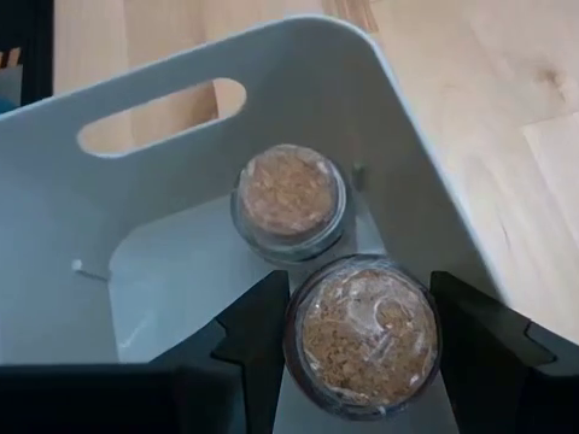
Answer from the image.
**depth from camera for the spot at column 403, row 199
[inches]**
~4.9 inches

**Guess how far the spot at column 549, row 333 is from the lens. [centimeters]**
~6.6 centimeters

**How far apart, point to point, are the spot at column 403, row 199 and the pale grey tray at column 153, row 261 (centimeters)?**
~12.0 centimeters

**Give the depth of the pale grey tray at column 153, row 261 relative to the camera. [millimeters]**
~186 millimeters

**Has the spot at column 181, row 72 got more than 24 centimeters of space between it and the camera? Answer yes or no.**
no

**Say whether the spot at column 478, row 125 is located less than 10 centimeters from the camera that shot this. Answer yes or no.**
no

